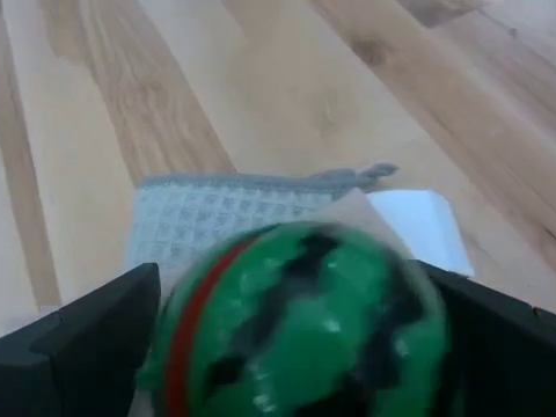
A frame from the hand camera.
Fingertips: closer than 6 cm to the round green-striped toy watermelon @ [302, 329]?
yes
